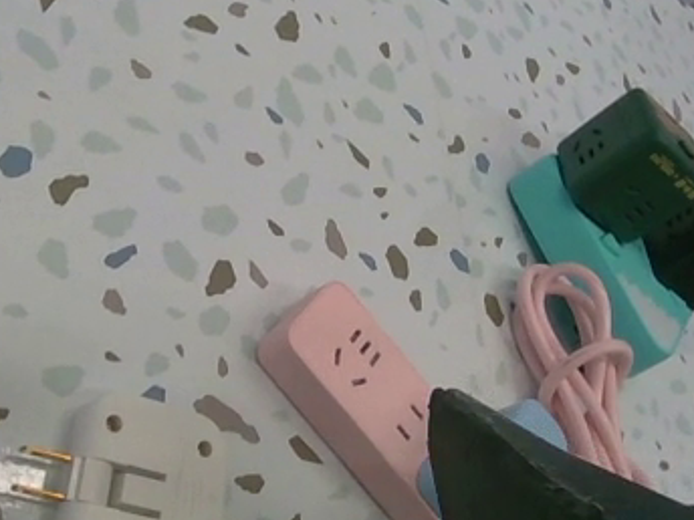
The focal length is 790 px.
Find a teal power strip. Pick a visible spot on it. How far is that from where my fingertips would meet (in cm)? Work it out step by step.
Where the fingertips would meet: at (197, 404), depth ≈ 14.8 cm
Teal power strip: at (652, 319), depth ≈ 42.6 cm
Forward = object depth − fingertip depth = 42.6 − 14.8 = 27.8 cm
Right of the fingertips ≈ 23.3 cm
Down from the fingertips ≈ 0.0 cm
Total distance = √(forward² + right² + down²) = √(27.8² + 23.3² + 0.0²) = 36.3 cm
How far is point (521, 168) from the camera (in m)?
0.500
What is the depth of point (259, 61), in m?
0.396
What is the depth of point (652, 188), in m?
0.424
